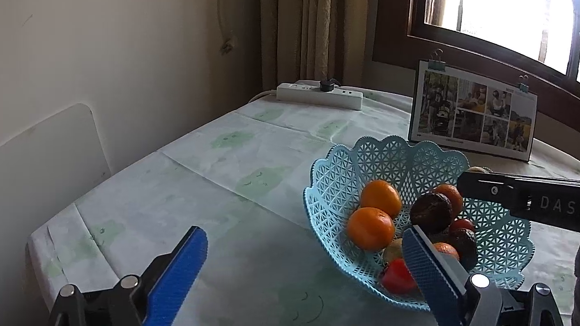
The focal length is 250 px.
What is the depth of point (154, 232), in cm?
20.9
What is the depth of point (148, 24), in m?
0.486
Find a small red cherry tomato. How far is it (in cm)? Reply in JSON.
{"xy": [397, 280], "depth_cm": 15.2}
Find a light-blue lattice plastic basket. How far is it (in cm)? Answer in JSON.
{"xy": [338, 178], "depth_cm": 24.9}
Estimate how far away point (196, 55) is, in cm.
65.7
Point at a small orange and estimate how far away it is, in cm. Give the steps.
Pixel: (370, 226)
Endpoints: (359, 247), (382, 210)
Span in the image = √((382 − 359)² + (247 − 210)²) = 44 px
True span ≈ 3.6 cm
Distance from the camera = focal length × true span / span in the image = 250 × 3.6 / 44 = 20.5 cm
